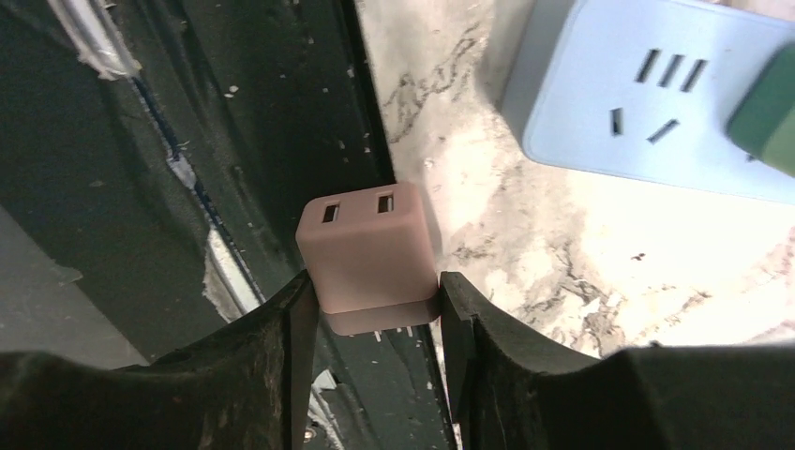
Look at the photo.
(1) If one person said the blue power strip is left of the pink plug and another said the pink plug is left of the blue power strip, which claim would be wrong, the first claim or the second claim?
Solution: the first claim
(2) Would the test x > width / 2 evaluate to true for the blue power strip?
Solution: yes
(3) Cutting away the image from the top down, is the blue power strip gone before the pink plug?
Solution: yes
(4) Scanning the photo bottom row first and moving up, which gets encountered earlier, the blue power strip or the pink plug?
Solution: the pink plug
